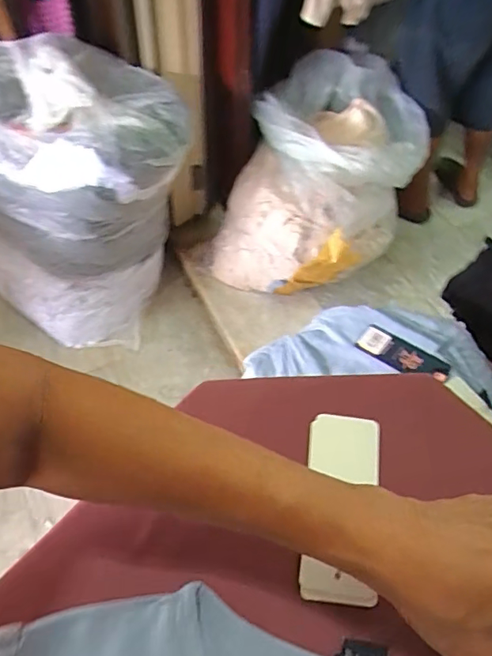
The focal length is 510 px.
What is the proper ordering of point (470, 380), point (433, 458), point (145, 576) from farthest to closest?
point (470, 380) → point (433, 458) → point (145, 576)

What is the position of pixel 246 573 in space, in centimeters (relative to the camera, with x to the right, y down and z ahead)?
(0.0, 15.3, 31.7)

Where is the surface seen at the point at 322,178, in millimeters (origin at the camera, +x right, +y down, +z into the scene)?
(190, -373, 1262)

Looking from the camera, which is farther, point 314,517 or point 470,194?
point 470,194

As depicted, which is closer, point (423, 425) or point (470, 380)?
point (423, 425)

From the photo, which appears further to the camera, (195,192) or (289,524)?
(195,192)

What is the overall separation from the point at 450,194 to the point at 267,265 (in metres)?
0.837

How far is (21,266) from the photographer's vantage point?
1.321 meters

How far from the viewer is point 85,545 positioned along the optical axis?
0.333 meters

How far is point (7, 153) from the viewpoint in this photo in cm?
106.6

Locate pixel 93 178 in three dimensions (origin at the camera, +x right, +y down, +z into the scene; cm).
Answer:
(-31.6, -31.1, 105.2)

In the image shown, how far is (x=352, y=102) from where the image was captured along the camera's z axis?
1.442m

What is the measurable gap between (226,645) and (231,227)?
127.3cm

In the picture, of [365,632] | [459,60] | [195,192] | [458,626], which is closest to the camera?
[458,626]

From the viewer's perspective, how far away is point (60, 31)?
4.293 feet

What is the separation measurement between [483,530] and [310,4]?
139.7 centimetres

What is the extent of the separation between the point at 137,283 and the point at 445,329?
98.3cm

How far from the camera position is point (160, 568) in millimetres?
323

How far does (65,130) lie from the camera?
1060 mm

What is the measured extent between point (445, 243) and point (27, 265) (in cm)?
139.5

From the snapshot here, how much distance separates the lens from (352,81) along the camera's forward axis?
1447 mm

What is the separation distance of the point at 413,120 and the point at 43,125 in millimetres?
978

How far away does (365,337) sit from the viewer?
0.686 m
